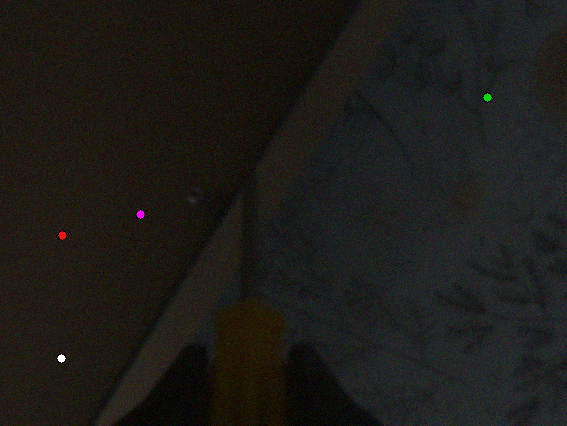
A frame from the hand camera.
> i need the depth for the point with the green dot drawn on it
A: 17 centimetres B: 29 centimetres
B
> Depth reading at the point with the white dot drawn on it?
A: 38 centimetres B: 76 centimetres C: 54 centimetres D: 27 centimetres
D
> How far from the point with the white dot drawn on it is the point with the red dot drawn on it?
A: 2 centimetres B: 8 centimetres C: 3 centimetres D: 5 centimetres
D
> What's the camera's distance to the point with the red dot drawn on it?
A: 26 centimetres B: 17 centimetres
A
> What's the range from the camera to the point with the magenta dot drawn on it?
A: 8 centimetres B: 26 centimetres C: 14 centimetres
B
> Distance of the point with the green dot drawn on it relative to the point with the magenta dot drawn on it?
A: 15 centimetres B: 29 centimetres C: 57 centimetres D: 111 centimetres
A
